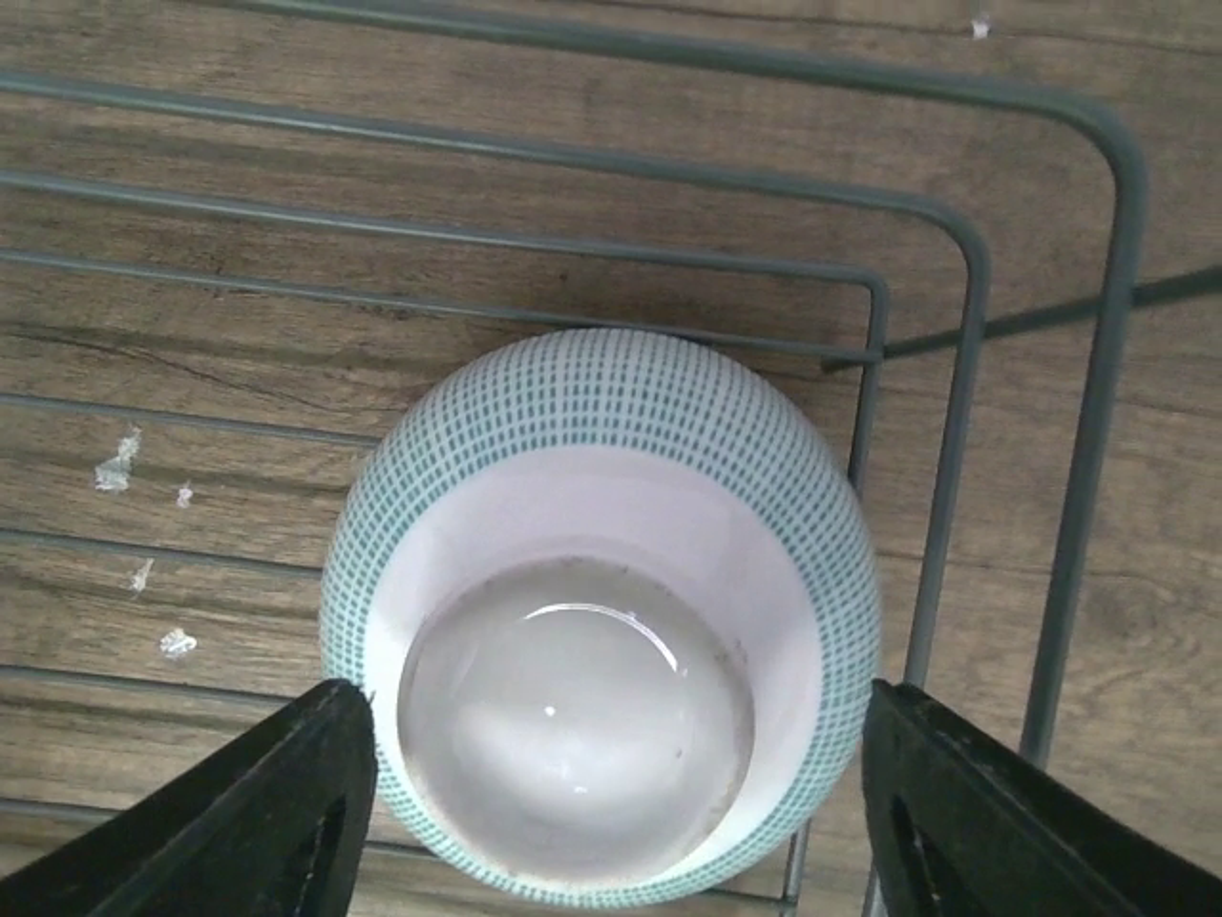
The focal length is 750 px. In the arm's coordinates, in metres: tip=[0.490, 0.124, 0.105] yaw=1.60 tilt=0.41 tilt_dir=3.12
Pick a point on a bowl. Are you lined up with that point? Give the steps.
Bowl: at (600, 583)
Spot straight below the gripper: (619, 727)
Offset right in the picture ≈ -0.002 m
Offset up in the picture ≈ 0.019 m
Picture right, in the arm's axes = (cos(yaw), sin(yaw)) = (cos(1.60), sin(1.60)) = (-0.029, 1.000)
Picture up, in the arm's axes = (-sin(yaw), cos(yaw)) = (-1.000, -0.029)
Move = offset right × picture right + offset up × picture up = -0.002 × (-0.029, 1.000) + 0.019 × (-1.000, -0.029) = (-0.019, -0.003) m
Goal = tip + move = (0.490, 0.124) + (-0.019, -0.003) = (0.471, 0.121) m
Distance to move = √((-0.019)² + (-0.003)²) = 0.019 m
Lined up (within 0.02 m)? 0.019 < 0.02, so yes
